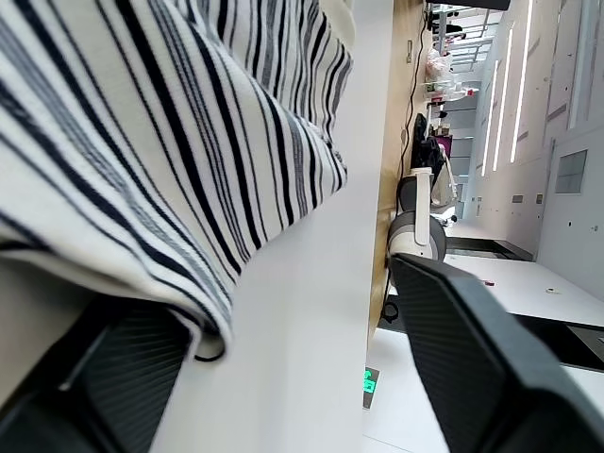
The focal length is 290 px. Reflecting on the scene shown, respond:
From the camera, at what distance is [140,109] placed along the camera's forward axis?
74 mm

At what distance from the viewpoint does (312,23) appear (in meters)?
0.145

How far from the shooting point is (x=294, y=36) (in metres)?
0.133

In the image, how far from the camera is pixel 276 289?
160mm

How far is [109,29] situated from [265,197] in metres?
0.071

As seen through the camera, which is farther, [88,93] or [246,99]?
[246,99]

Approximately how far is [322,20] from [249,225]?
0.391 ft

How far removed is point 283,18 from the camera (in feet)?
0.405

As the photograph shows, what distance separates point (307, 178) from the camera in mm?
143

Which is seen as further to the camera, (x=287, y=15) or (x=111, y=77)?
(x=287, y=15)

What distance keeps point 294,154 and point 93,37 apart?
7.7 cm

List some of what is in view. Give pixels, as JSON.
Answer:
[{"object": "striped cloth", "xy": [142, 142]}]

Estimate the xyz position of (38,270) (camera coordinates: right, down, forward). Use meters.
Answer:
(-0.058, 0.006, 0.063)

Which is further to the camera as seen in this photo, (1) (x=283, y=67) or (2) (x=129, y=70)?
(1) (x=283, y=67)

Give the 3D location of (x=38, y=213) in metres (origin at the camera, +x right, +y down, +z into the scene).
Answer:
(-0.051, -0.006, 0.056)

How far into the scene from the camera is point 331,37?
16.2 centimetres

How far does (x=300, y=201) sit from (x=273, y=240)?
0.081 ft

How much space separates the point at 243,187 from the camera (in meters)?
0.110
